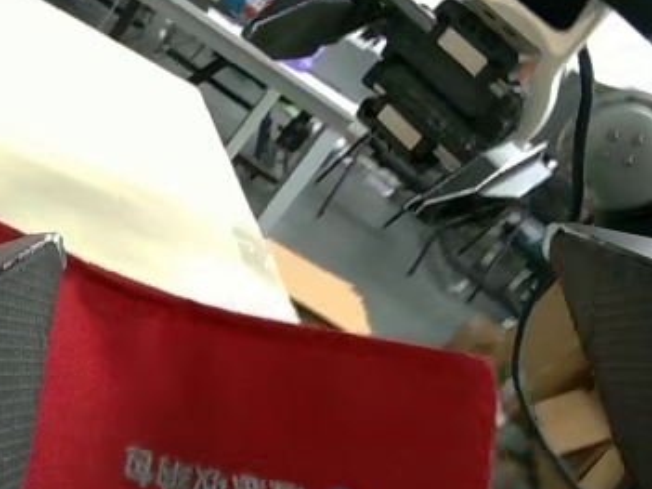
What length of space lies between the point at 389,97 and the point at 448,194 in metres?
0.063

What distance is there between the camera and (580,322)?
10.2 cm

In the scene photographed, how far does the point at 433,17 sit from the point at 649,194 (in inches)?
6.19

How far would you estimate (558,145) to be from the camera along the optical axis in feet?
1.136

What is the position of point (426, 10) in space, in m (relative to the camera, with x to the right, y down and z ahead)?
(0.037, -0.087, 0.269)

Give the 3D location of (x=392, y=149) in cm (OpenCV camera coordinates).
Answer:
(2.6, -3.7, 28.5)

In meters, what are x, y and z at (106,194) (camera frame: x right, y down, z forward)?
(-0.119, -0.027, 0.383)

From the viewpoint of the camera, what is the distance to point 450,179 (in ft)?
0.781

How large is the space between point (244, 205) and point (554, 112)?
239mm

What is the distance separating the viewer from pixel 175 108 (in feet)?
1.924

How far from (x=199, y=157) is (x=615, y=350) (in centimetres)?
46.2

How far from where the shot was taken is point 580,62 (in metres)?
0.283

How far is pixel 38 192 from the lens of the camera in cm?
33.5

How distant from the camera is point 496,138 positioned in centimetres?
26.7

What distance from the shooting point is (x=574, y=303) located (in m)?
0.104

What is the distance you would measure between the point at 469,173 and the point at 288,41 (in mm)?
75

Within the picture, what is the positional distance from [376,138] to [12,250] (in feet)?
0.728

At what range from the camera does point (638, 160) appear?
1.148ft
